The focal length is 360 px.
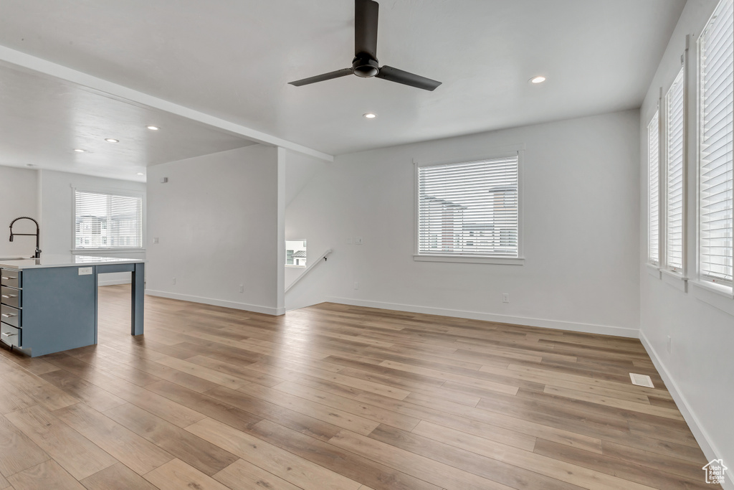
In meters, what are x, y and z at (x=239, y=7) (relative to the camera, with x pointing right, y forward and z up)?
(-0.81, 2.30, 1.51)

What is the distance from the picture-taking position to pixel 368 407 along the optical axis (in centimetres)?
243

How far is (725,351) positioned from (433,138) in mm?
4194

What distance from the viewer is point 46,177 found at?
7570 millimetres

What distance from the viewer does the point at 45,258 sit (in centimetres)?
426

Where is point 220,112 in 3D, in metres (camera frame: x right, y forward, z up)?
(-1.68, 4.14, 1.52)

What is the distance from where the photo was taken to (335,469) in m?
1.77

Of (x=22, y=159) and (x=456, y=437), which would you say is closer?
(x=456, y=437)

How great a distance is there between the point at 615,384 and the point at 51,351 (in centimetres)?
509

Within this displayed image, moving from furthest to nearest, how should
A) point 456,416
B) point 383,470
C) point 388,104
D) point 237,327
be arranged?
point 237,327, point 388,104, point 456,416, point 383,470

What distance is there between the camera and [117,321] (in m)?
4.99

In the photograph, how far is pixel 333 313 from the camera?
5.46m

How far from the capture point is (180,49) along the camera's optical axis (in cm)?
278

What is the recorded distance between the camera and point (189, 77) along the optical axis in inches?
128

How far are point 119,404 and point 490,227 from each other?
14.5 ft

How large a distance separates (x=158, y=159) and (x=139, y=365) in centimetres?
465

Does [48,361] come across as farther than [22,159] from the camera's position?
No

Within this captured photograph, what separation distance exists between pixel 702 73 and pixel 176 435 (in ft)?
11.7

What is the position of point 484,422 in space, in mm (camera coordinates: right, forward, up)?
(721, 2223, -1094)

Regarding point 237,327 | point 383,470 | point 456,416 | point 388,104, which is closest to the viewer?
point 383,470

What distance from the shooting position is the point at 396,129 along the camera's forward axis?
4824mm

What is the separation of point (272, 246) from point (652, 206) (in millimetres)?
4552
